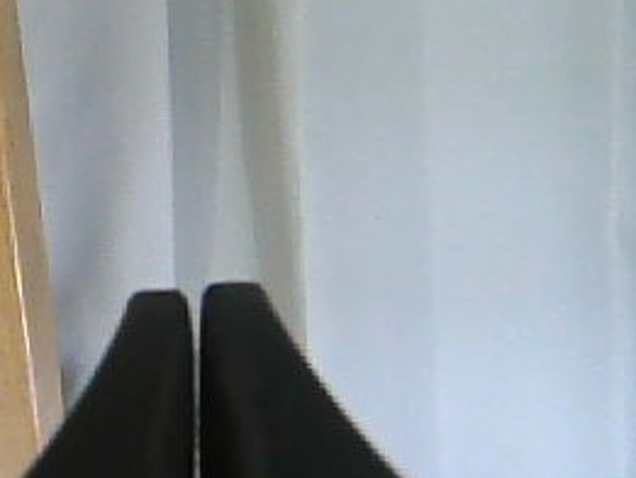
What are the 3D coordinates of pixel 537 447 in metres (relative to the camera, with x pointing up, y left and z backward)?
(-0.159, -0.169, -1.009)

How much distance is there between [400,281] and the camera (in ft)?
3.049

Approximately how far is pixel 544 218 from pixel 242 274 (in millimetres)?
228

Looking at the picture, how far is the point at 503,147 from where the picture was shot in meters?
0.882

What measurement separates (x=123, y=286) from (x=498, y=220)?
0.284m

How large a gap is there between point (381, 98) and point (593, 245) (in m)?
0.194

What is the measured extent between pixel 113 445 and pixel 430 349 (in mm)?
878

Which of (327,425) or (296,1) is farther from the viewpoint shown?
(296,1)

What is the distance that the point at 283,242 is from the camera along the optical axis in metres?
0.904

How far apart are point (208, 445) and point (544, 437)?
927 mm

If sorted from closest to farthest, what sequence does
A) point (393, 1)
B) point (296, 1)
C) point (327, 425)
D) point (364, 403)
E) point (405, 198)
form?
point (327, 425) < point (296, 1) < point (393, 1) < point (405, 198) < point (364, 403)

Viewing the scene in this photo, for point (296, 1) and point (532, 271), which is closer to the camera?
point (296, 1)

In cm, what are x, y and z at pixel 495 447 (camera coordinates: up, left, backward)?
(-16.0, -13.7, -101.0)

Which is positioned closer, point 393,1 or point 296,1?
point 296,1

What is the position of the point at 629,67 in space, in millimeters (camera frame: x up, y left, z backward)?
(120, -214, -859)

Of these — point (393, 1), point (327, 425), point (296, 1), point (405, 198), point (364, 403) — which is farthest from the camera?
point (364, 403)

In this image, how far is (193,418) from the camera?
0.101 metres

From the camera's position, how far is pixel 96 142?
0.823 m

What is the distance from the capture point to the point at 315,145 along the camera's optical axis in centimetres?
86.8

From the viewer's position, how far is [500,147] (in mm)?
881

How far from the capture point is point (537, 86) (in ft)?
2.819

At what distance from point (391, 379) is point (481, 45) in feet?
0.915

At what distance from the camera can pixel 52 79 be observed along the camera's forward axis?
0.801 meters
